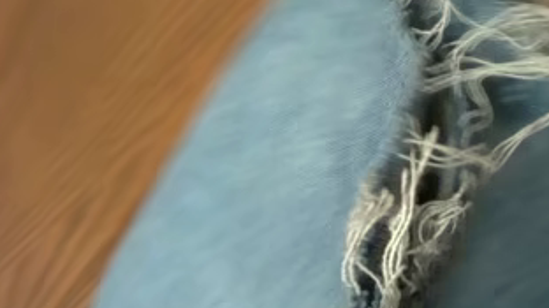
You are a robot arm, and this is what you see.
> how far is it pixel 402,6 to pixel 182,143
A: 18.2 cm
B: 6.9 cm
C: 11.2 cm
C
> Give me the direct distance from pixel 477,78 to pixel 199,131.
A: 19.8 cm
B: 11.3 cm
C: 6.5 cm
B
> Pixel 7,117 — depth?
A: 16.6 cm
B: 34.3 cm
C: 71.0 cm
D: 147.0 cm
B
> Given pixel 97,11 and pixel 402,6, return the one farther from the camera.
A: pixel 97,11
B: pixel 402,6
A
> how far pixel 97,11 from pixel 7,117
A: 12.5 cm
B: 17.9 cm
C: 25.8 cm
A
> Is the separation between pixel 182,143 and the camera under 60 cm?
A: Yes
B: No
A
